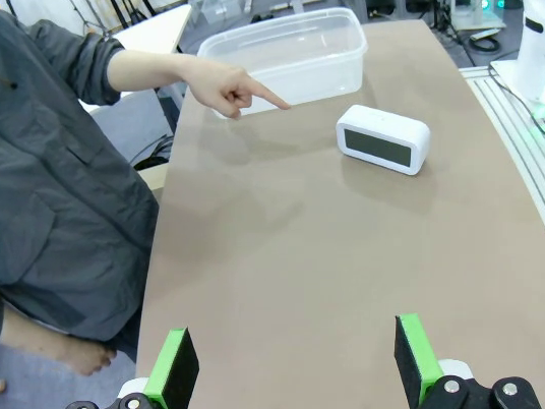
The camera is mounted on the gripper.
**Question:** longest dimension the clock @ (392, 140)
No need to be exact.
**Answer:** 0.14 metres

